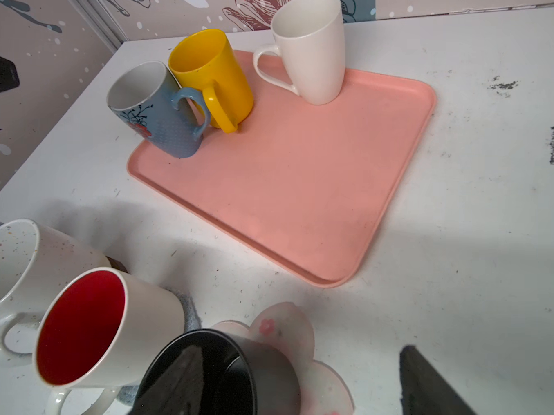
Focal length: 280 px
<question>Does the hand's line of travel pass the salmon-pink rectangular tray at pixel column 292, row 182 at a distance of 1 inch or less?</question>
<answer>Nope</answer>
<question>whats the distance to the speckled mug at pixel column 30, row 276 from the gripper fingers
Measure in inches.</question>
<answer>10.7</answer>
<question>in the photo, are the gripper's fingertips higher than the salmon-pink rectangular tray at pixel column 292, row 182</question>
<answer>Nope</answer>
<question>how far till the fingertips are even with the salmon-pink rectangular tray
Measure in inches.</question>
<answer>9.7</answer>
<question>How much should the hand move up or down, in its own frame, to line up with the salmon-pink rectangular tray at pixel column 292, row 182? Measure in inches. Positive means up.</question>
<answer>-1.7</answer>
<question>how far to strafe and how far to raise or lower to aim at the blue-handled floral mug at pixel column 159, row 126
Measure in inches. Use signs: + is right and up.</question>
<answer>-6.8, 0.5</answer>
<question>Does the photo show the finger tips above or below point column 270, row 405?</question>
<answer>Above</answer>
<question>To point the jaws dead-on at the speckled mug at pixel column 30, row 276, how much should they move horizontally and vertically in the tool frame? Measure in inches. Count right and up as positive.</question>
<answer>-9.1, -2.9</answer>
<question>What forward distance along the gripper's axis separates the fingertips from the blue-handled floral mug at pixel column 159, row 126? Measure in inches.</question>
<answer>11.2</answer>
